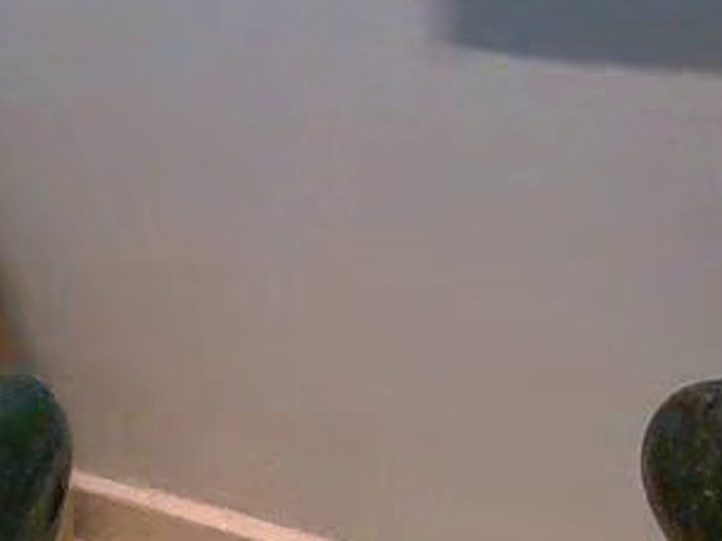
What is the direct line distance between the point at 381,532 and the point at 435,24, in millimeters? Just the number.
460

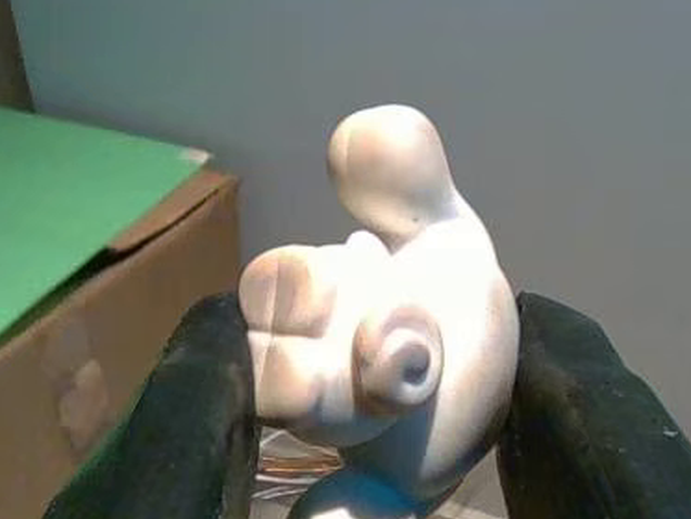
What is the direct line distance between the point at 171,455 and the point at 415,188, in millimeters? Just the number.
41

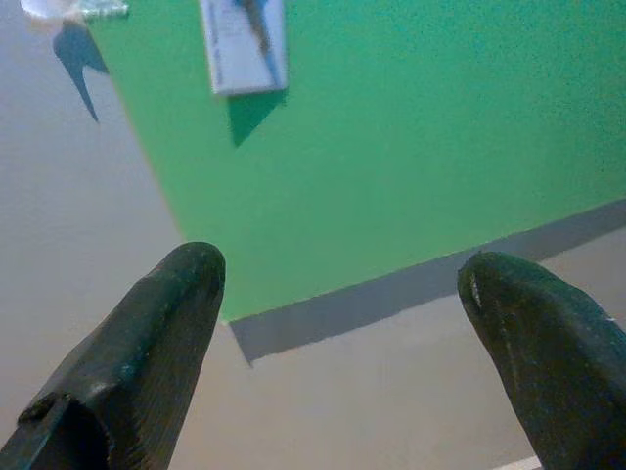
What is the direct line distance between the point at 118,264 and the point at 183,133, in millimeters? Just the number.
131

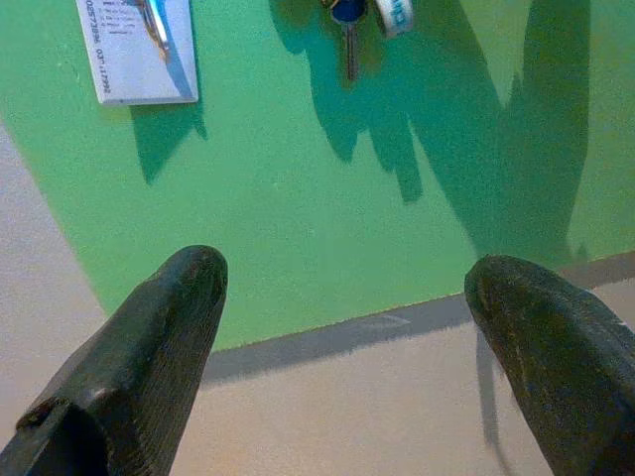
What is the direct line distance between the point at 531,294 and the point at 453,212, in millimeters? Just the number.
220

